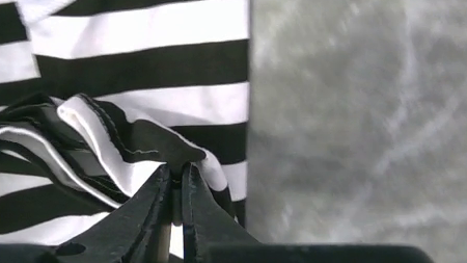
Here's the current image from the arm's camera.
[request] How far does the striped cloth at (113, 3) sit to either side of the jaws?
[reply] left: 1.3 inches
[request] how far do the fingers have to go forward to get to the striped cloth
[reply] 3.3 inches
